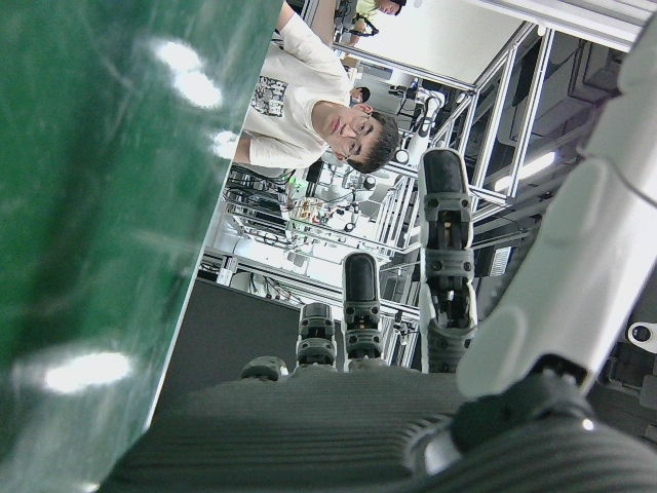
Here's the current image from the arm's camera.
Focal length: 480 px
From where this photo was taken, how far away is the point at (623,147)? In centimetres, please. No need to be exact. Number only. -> 7
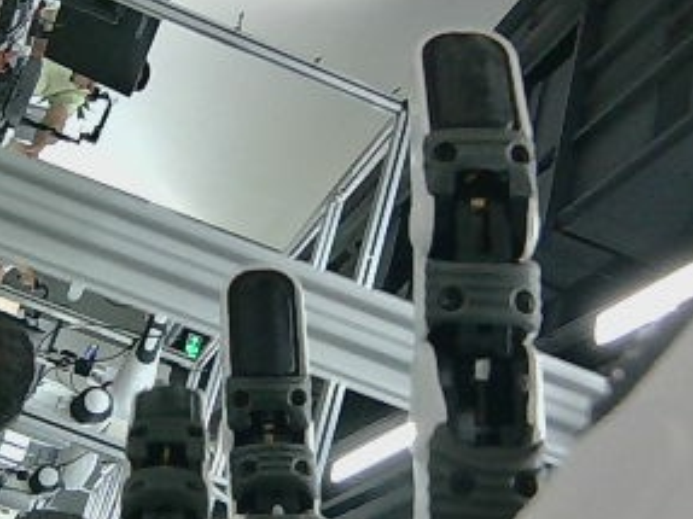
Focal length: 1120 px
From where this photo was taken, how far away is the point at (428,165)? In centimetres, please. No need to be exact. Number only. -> 18
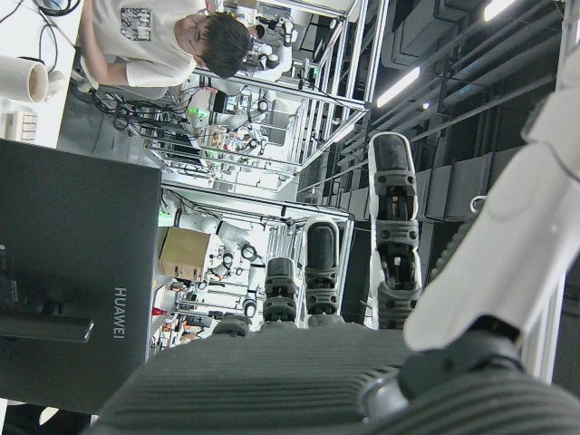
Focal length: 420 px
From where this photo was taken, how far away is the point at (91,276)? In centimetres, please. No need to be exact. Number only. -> 70
